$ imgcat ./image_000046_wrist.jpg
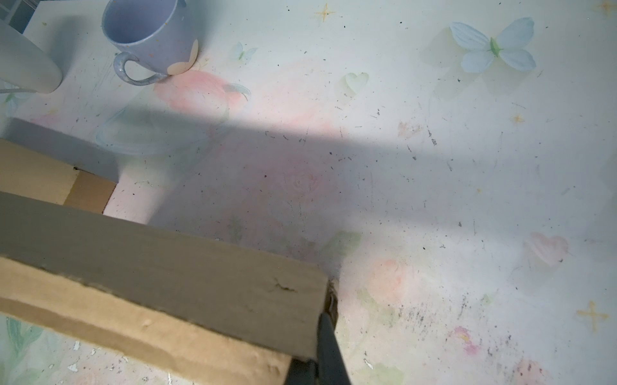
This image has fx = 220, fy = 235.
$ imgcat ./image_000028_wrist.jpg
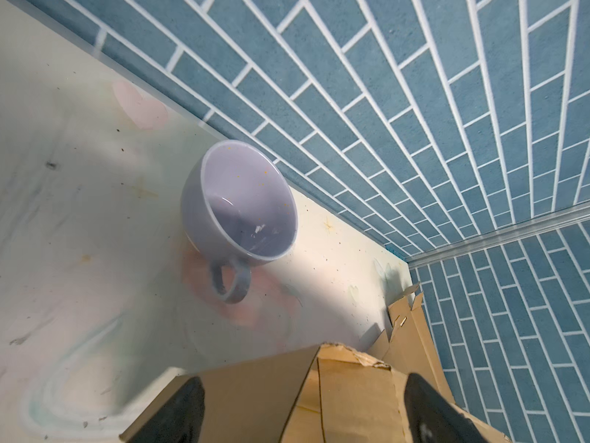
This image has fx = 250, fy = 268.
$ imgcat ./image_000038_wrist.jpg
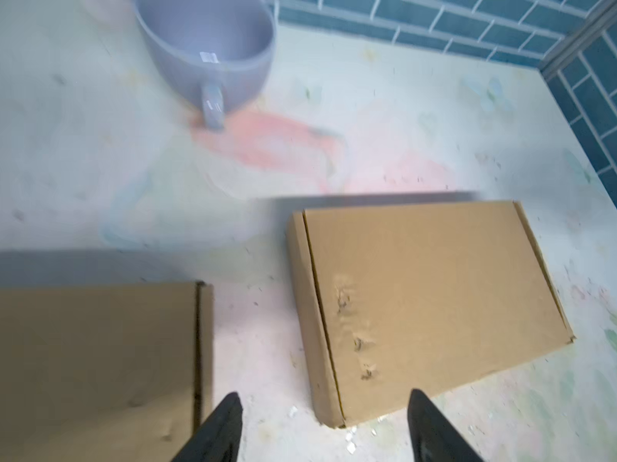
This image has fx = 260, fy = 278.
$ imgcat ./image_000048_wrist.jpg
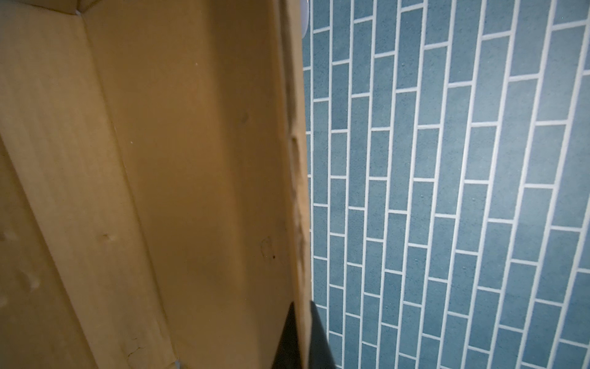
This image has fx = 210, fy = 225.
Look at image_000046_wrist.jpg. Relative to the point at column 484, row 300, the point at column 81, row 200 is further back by 6 centimeters.
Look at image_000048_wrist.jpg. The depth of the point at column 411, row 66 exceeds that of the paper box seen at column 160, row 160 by 24 centimeters.
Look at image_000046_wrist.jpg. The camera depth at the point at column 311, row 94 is 33 centimeters.
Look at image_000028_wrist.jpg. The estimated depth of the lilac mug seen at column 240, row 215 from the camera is 31 centimeters.
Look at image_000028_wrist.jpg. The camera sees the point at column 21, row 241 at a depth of 18 centimeters.
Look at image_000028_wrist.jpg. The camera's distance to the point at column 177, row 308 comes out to 23 centimeters.
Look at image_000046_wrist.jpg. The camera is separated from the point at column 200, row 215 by 31 centimeters.
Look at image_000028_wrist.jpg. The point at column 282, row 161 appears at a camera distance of 45 centimeters.
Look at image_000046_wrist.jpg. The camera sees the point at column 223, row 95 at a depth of 35 centimeters.
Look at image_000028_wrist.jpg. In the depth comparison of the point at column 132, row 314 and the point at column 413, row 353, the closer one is the point at column 132, row 314.
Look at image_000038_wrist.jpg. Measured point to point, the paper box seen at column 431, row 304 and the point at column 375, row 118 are 26 centimeters apart.
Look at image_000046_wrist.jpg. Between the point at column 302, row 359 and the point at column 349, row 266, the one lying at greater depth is the point at column 349, row 266.
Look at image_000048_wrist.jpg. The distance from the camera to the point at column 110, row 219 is 16 centimeters.
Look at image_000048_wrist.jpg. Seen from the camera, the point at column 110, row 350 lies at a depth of 17 centimeters.
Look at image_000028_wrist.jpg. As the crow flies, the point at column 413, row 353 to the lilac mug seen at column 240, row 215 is 56 centimeters.
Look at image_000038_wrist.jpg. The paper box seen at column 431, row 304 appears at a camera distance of 23 centimeters.
